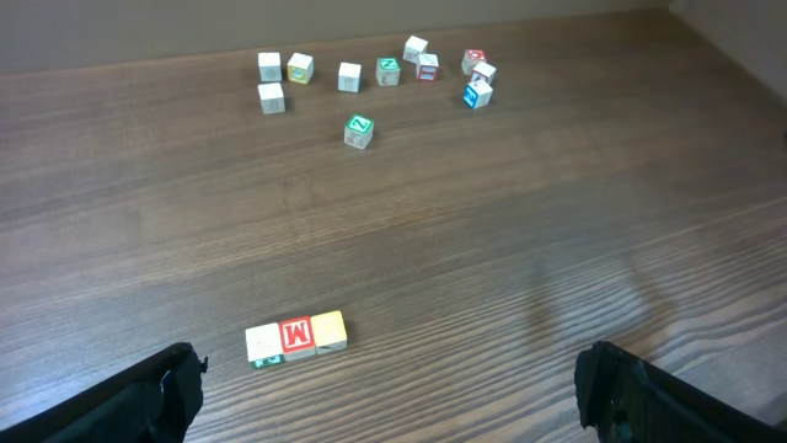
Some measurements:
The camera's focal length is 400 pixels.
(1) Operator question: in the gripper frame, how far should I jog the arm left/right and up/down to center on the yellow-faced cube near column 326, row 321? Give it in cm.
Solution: Move 6.5 centimetres left and 17.9 centimetres down.
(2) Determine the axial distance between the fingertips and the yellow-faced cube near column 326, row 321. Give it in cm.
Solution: 22.9 centimetres ahead.
